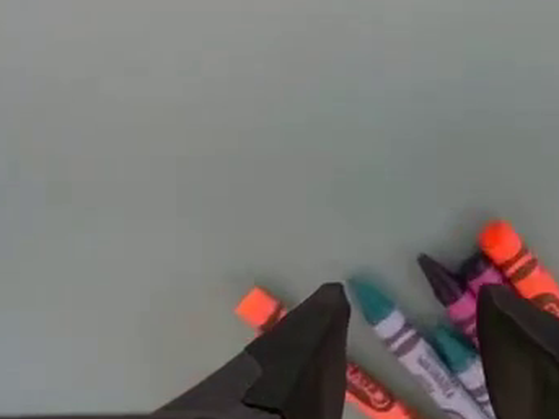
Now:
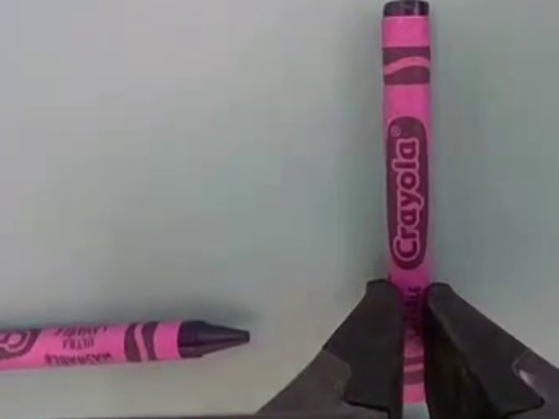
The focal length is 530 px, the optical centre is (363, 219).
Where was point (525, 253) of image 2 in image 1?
out of view
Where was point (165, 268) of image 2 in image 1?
[322, 128]
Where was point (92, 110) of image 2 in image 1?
out of view
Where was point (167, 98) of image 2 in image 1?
out of view
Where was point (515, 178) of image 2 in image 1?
out of view
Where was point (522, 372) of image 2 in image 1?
on the gripper
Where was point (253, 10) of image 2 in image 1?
out of view
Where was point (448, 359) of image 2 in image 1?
on the gripper
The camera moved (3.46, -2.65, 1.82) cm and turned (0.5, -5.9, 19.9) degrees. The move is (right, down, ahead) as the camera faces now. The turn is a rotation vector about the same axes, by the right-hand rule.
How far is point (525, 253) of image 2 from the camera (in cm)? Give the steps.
Match in image 1: out of view, so can't triangulate
Depth by eye ≈ 10.1 cm
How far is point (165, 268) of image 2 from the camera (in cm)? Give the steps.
Match in image 1: (322, 128)
Lens distortion: small
Without the rotation = (322, 128) rotated by (-0.5, 5.9, -19.9) degrees = (348, 143)
Disparity in x = 348 − 165 = 183 px
Pixels from centre = 348 − 363 = -15 px
Depth = (focal length × move right − pixels from centre × move ahead) / disparity = (530 × 3.46 − (-15) × 1.82) / 183 = (1833.8 − (-27.3)) / 183 = 1861.1 / 183 = 10.2 cm
